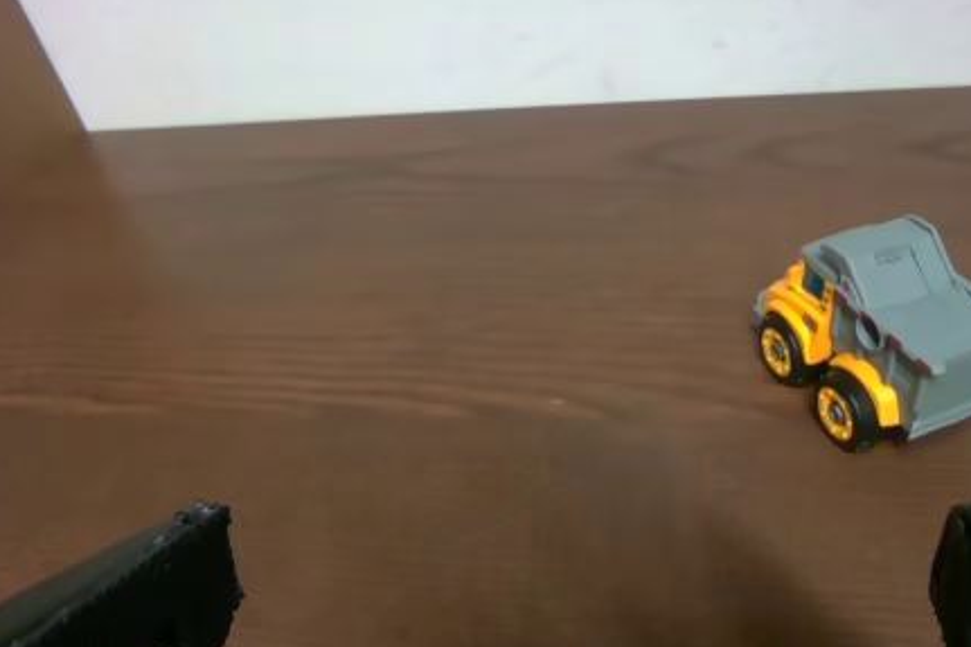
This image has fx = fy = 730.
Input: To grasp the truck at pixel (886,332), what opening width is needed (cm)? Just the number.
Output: 8.9
